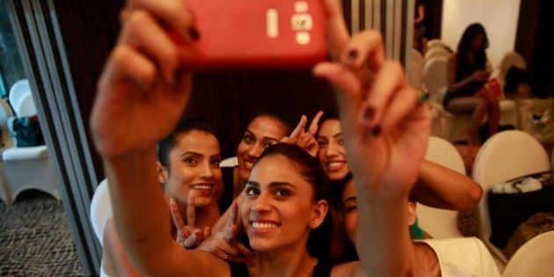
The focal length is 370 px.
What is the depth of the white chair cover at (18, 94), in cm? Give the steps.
Endpoints: (27, 79), (10, 105)
Actual size: about 27.2 cm
Size in pixels = sqrt((27 - 10)^2 + (105 - 79)^2) = 31 px
Distance from the camera = focal length * actual size / size in pixels = 370 * 27.2 / 31 = 324.6 cm
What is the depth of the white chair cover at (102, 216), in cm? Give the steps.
Endpoints: (101, 182), (100, 246)
Actual size: about 22.2 cm
Size in pixels = sqrt((101 - 100)^2 + (246 - 182)^2) = 64 px
Distance from the camera = focal length * actual size / size in pixels = 370 * 22.2 / 64 = 128.3 cm
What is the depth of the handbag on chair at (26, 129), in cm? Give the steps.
Endpoints: (9, 131), (42, 131)
Actual size: about 23.8 cm
Size in pixels = 42 - 9 = 33 px
Distance from the camera = focal length * actual size / size in pixels = 370 * 23.8 / 33 = 266.8 cm
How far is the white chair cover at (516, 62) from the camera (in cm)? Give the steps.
Endpoints: (500, 77), (524, 59)
Actual size: about 28.8 cm
Size in pixels = sqrt((524 - 500)^2 + (77 - 59)^2) = 30 px
Distance from the camera = focal length * actual size / size in pixels = 370 * 28.8 / 30 = 355.2 cm
